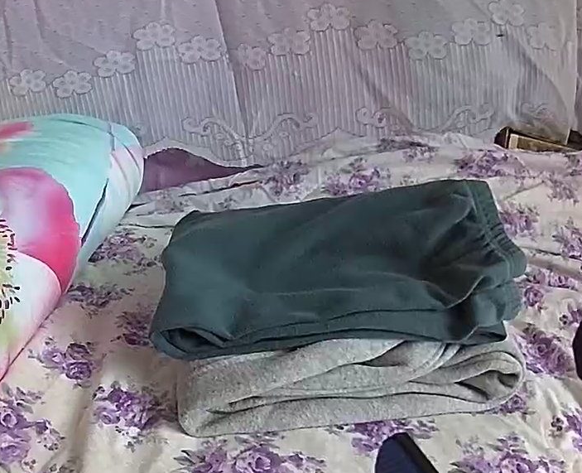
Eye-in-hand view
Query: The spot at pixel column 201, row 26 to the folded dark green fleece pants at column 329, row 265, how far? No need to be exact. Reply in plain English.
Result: In the real scene, the spot at pixel column 201, row 26 and the folded dark green fleece pants at column 329, row 265 are separated by 40 cm, point to point.
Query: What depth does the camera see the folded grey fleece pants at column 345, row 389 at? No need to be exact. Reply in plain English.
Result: The depth of the folded grey fleece pants at column 345, row 389 is 32 cm.
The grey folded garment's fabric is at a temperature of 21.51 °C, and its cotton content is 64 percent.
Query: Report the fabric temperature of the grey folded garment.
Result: The grey folded garment's fabric is at 21.51 °C.
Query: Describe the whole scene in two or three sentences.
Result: Two folded garments, a dark green one on top of a grey one, are stacked on a white sheet with purple flowers. A colourful pillow lies to the left, and a pale lace-patterned curtain hangs behind. Dark objects poke into view at the bottom and right edges.
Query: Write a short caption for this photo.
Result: Folded clothes stacked on a bed
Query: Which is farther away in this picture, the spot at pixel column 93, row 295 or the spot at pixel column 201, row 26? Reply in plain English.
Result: In this photo, of the spot at pixel column 93, row 295 and the spot at pixel column 201, row 26, the more distant one is the spot at pixel column 201, row 26.
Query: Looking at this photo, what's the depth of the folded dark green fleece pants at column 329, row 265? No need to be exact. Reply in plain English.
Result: The camera is separated from the folded dark green fleece pants at column 329, row 265 by 36 cm.
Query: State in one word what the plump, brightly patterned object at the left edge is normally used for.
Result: Sleeping
